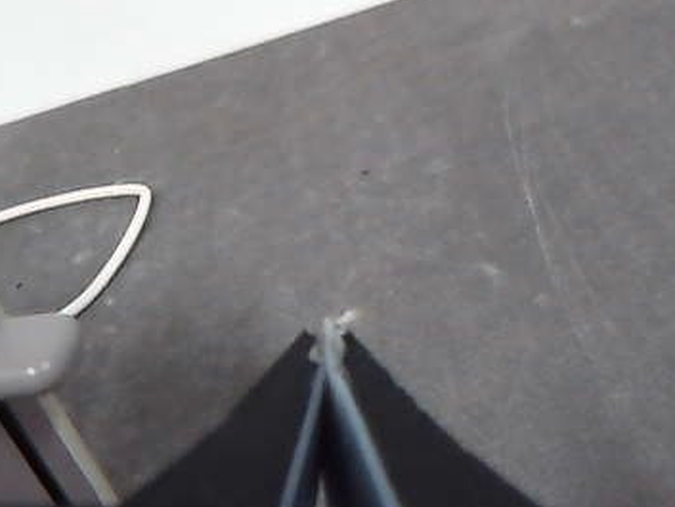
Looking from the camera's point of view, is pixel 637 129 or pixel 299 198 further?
pixel 299 198

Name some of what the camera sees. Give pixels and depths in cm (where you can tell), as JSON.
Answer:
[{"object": "button", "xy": [20, 358], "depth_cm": 24.1}, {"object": "white power cable", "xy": [136, 192]}]

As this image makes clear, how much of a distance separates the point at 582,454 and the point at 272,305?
18.3 cm

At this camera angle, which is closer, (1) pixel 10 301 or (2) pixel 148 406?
(2) pixel 148 406

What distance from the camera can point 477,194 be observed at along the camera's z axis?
485 millimetres

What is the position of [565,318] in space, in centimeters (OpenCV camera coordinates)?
(10.2, 2.9, 38.9)

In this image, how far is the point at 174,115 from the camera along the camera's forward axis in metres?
0.684

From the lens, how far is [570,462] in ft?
1.085

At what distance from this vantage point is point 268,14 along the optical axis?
75.8cm

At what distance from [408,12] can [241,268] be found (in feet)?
1.122

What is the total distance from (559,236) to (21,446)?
0.898 feet

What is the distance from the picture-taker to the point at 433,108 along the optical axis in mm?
577

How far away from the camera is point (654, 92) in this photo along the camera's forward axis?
1.697 ft

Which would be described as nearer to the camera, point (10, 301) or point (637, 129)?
point (637, 129)

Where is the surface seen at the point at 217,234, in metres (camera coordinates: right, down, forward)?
(-0.073, -0.012, 0.526)

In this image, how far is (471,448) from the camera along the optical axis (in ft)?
1.142

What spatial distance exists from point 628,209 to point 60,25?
0.521 m

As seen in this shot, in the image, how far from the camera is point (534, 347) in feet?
1.249
